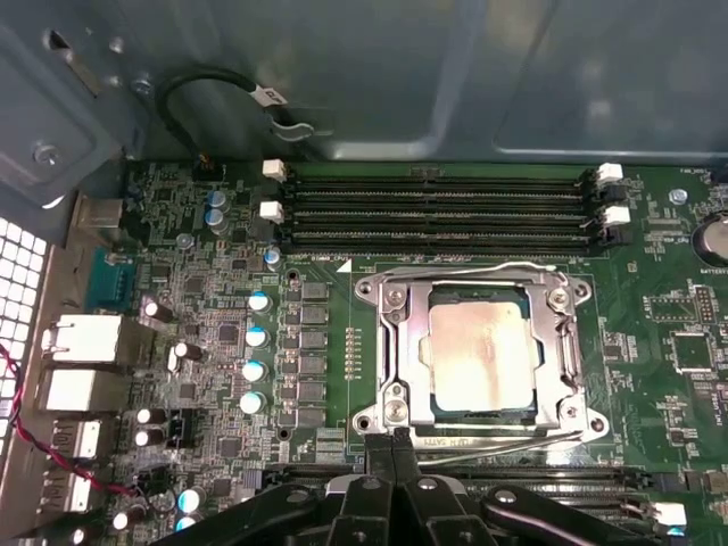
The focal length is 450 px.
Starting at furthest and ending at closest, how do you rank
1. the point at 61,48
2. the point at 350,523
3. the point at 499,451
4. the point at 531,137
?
1. the point at 531,137
2. the point at 499,451
3. the point at 61,48
4. the point at 350,523

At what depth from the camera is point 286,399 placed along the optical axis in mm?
183

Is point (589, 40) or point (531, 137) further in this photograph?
point (531, 137)

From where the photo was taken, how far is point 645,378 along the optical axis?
18.6 centimetres

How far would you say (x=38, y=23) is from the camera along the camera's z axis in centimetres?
12.1

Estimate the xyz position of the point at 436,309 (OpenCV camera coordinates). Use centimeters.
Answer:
(3.1, 1.3, 18.6)

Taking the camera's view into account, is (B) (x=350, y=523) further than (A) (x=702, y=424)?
No

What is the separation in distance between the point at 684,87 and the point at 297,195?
157mm

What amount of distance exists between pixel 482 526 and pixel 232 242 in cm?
15.6

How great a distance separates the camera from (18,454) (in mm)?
147

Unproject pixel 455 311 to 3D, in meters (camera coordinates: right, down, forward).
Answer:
(0.039, 0.014, 0.186)

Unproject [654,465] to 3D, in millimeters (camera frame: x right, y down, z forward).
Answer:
(116, 75, 177)

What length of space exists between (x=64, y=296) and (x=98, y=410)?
4.5 centimetres

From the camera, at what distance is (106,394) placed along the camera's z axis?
6.58 inches

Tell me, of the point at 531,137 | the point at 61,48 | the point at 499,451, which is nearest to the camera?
the point at 61,48

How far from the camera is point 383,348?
185 mm

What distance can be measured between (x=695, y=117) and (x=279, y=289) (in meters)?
0.19

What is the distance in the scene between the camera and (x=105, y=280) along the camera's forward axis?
0.19 meters

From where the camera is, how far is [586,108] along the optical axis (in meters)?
0.18

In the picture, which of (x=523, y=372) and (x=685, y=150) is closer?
(x=523, y=372)

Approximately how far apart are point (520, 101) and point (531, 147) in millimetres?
34

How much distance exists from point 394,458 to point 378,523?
0.158ft

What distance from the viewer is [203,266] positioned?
0.656 ft
